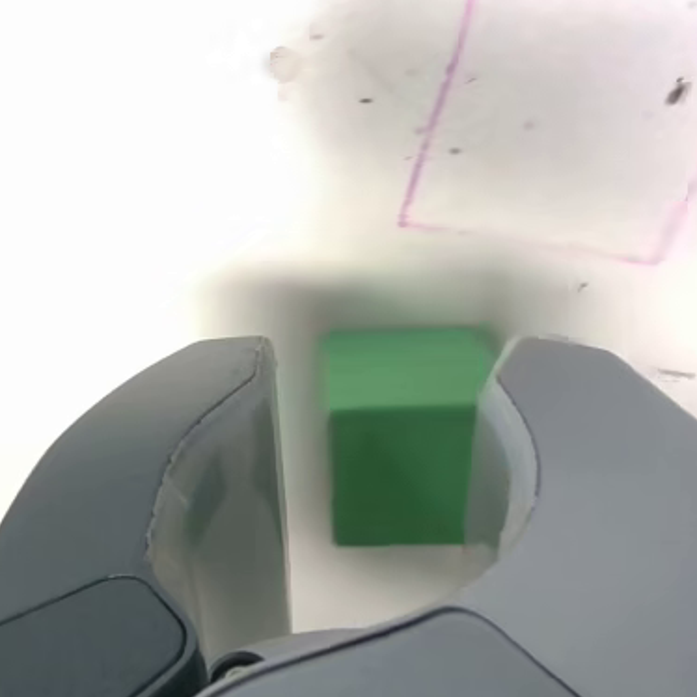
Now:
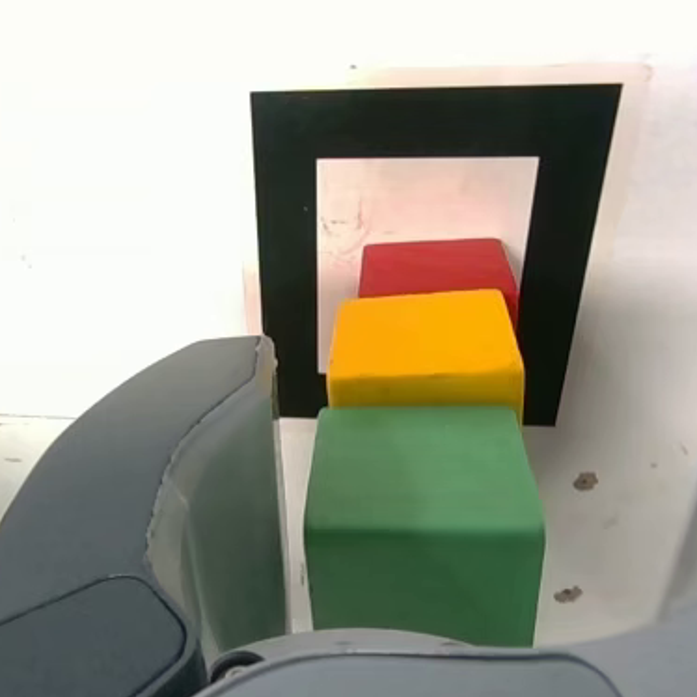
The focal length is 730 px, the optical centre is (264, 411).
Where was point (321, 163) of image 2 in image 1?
out of view
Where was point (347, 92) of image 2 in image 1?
out of view
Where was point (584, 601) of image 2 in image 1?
out of view
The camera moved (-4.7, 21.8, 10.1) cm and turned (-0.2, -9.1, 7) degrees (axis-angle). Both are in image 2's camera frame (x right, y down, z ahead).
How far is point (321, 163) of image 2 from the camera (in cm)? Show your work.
In image 1: out of view, so can't triangulate
Depth ≈ 20.7 cm
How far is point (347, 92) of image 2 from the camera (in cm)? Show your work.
In image 1: out of view, so can't triangulate
Depth ≈ 19.6 cm
